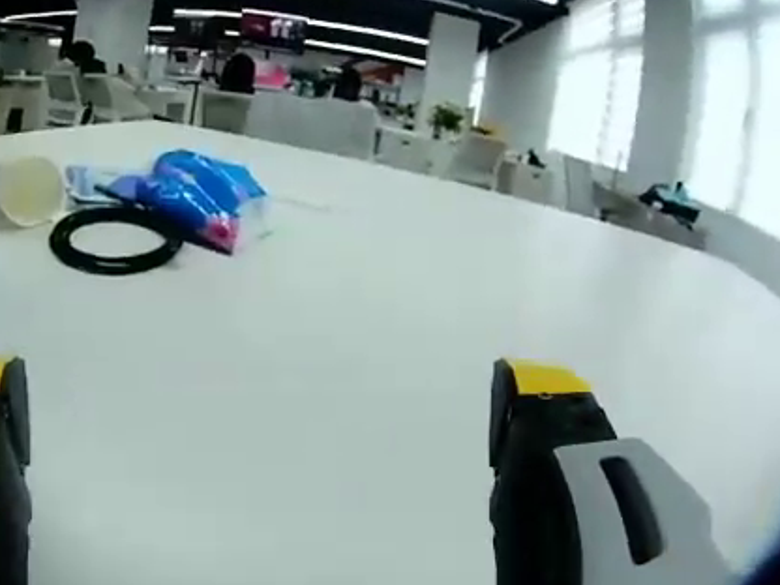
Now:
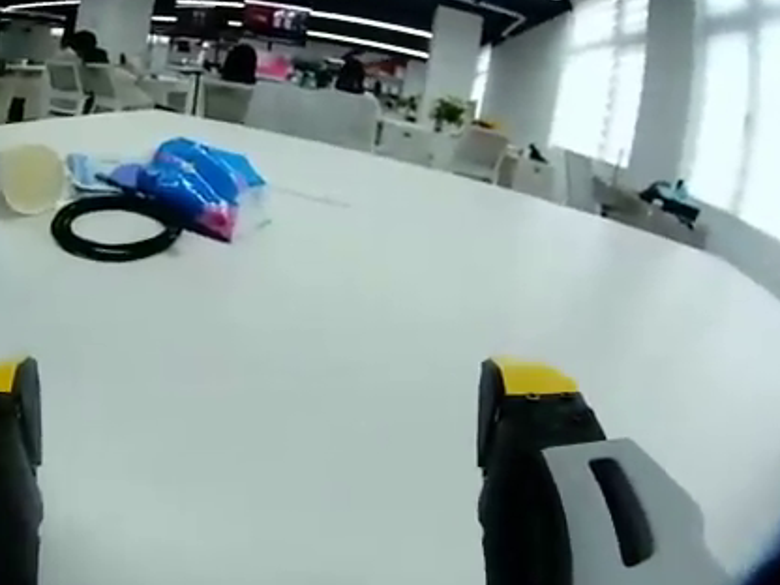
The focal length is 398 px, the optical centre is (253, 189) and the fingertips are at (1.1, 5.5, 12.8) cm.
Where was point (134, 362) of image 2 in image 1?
[135, 376]
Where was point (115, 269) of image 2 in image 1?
[115, 281]
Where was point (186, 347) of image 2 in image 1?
[189, 361]
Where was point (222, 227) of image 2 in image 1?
[223, 239]
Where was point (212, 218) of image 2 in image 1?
[214, 230]
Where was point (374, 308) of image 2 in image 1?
[380, 317]
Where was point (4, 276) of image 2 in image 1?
[2, 288]
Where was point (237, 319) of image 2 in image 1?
[240, 332]
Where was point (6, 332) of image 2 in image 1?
[1, 339]
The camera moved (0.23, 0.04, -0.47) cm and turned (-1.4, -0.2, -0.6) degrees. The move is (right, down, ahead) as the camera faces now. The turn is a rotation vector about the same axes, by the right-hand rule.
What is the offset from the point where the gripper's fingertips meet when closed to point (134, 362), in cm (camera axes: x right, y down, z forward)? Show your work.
Same point in image 1: (135, 376)
Lens distortion: too large to triangulate
Depth by eye ≈ 20.6 cm
Right of the camera ≈ -6.8 cm
Down from the camera ≈ 10.0 cm
From the fingertips = (right, down, depth) - fingertips = (-6.8, 10.0, 20.6) - (1.1, 5.5, 12.8) = (-7.9, 4.5, 7.8) cm
Between the fingers? no
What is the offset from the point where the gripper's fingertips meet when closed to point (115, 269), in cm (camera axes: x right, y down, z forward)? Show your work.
Same point in image 1: (115, 281)
Lens distortion: small
With the camera's turn undone = (115, 281) rotated by (1.4, 0.2, 0.6) degrees = (116, 269)
Shift in x = 116 - 115 = 1 px, too small to triangulate
Depth by eye ≈ 30.3 cm
Right of the camera ≈ -11.1 cm
Down from the camera ≈ 6.4 cm
From the fingertips = (right, down, depth) - fingertips = (-11.1, 6.4, 30.3) - (1.1, 5.5, 12.8) = (-12.2, 0.9, 17.5) cm
Between the fingers? no
